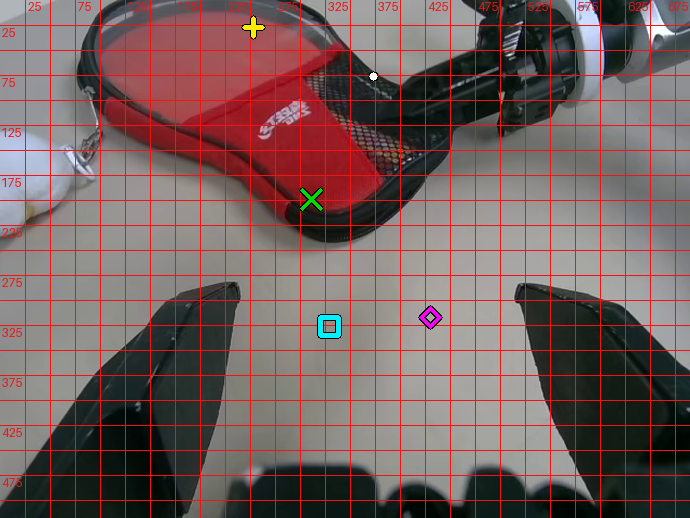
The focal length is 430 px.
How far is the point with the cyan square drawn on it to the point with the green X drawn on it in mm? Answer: ~66 millimetres
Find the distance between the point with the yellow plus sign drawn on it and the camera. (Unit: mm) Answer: ~329 millimetres
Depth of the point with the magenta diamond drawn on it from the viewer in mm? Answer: ~208 millimetres
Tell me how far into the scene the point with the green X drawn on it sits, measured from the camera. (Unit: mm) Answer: ~219 millimetres
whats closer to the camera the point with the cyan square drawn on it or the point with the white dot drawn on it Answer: the point with the cyan square drawn on it
